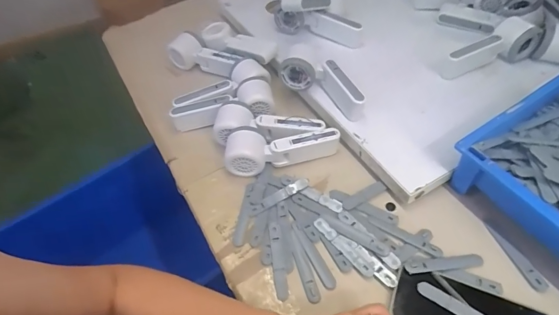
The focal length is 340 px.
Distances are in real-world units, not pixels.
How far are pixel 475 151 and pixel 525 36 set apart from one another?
0.915 ft

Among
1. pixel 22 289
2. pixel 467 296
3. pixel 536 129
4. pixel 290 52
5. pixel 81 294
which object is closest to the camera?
pixel 22 289

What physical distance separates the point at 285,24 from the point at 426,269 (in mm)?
481

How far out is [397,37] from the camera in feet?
2.109

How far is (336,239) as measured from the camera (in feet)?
1.419

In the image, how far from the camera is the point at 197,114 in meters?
0.550

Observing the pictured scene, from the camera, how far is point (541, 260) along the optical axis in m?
0.407

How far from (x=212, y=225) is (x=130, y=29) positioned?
0.512 meters

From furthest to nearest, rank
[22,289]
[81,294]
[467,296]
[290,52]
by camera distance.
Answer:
[290,52]
[467,296]
[81,294]
[22,289]

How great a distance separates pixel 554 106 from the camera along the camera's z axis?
45.9 cm

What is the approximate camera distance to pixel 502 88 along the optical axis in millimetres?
590

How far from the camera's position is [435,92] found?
61.7cm

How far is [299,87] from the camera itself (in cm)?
55.9

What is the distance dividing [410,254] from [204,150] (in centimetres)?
32.7

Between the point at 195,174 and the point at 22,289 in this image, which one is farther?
the point at 195,174

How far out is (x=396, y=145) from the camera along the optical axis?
2.185 ft

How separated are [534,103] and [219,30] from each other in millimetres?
518

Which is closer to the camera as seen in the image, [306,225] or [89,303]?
[89,303]

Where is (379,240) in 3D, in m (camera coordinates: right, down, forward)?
(0.125, 0.104, 0.432)

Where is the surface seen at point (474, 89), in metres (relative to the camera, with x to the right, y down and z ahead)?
(0.338, -0.117, 0.597)

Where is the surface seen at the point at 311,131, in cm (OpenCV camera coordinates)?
(4.7, -3.8, 50.6)

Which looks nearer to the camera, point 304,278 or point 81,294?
point 81,294

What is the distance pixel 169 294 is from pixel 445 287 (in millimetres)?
303
